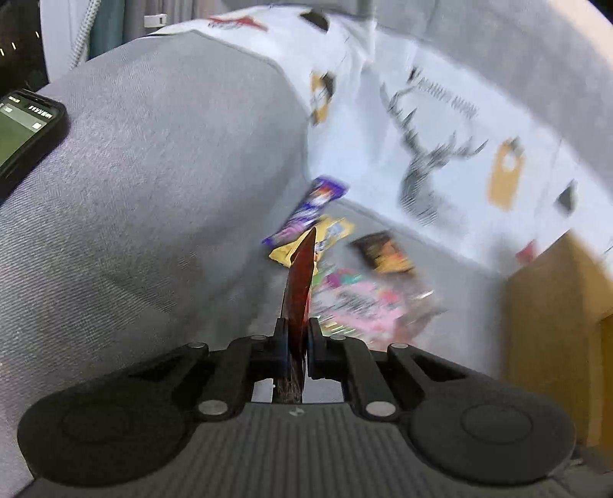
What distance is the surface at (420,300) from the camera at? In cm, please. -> The camera is 28.3 cm from the surface at (420,300).
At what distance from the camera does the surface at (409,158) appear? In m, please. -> Approximately 0.380 m.
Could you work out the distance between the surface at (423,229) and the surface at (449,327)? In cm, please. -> Roughly 13.4 cm.
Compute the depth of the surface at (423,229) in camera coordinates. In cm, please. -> 35.3 cm.
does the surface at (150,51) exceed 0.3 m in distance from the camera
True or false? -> false
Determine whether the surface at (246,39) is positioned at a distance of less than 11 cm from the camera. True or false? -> false
